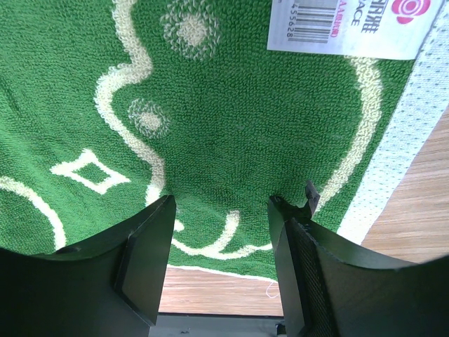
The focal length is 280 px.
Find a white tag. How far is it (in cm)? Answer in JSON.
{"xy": [370, 28], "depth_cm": 8.7}
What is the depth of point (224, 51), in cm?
9.8
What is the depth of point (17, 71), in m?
0.116
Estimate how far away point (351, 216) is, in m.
0.147
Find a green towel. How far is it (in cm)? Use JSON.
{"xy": [135, 102], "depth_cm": 11.9}
